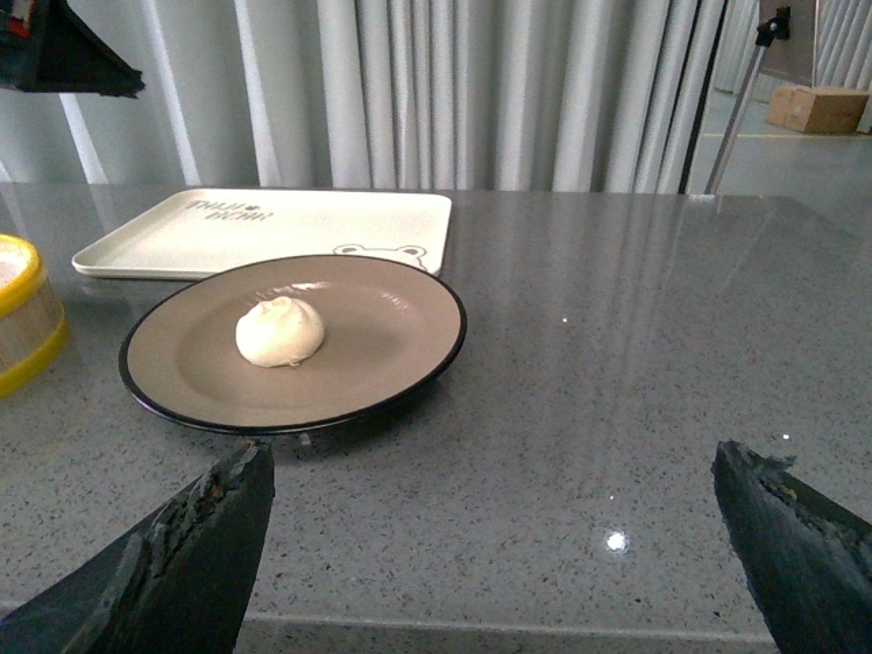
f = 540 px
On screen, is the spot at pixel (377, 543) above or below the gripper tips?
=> below
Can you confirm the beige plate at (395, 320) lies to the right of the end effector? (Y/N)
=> N
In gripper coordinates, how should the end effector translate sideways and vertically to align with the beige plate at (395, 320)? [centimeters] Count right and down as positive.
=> -4.0, 12.7
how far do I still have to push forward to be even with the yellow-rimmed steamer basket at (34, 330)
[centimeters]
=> 26.6
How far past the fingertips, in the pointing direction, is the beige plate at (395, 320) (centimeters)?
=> 28.3
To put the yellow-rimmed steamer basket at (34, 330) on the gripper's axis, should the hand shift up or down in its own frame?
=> down
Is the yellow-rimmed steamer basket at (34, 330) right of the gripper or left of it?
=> left
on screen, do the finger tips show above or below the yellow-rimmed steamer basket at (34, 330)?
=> below
